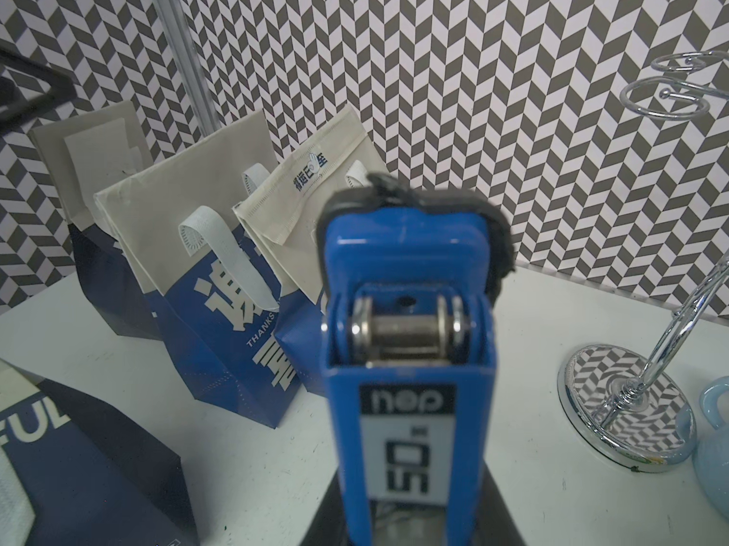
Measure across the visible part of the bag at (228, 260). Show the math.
True size: about 26.6 cm
Edge pixels: (177, 153), (293, 396)
Size in the image = sqrt((293 - 177)^2 + (396 - 153)^2) = 269 px
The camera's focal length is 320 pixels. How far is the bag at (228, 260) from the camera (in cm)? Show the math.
Depth = focal length * true size / size in the image = 320 * 26.6 / 269 = 31.6 cm
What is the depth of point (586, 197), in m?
0.480
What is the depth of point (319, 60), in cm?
53.3
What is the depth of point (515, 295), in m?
0.547
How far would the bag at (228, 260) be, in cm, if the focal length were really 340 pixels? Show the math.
Depth = focal length * true size / size in the image = 340 * 26.6 / 269 = 33.6 cm
